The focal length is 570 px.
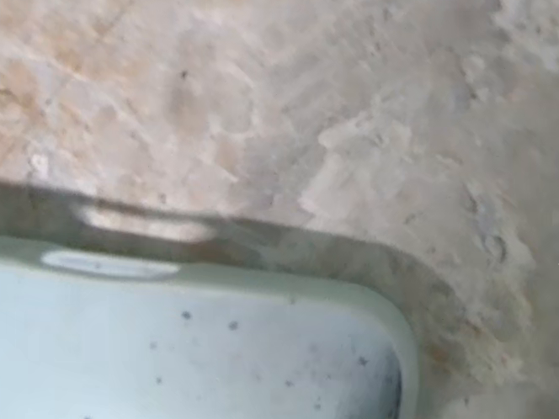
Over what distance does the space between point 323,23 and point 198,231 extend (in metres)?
0.04

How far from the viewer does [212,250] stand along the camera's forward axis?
0.344 ft

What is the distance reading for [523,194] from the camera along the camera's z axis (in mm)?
88

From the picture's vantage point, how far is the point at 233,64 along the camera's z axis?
0.10 metres

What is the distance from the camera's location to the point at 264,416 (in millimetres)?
108

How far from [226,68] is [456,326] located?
0.186 ft

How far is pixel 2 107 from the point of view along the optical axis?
0.361 ft

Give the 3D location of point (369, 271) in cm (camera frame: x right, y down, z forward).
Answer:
(1.6, 1.0, 9.8)

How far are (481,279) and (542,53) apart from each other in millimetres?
36

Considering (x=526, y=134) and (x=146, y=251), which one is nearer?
(x=526, y=134)

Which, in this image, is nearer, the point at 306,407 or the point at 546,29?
the point at 546,29

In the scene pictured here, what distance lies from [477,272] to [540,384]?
0.02m

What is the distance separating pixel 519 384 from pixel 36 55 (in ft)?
0.32

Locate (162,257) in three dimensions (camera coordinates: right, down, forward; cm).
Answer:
(-1.9, 0.8, 10.8)

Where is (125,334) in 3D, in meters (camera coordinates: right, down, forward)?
(-0.026, 0.021, 0.112)

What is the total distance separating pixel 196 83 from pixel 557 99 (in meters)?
0.06

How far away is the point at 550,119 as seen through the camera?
85 mm

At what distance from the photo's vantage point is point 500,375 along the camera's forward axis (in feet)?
0.31

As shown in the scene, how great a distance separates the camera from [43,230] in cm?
11.3

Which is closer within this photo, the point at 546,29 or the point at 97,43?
the point at 546,29

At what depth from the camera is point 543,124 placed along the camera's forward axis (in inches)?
3.34
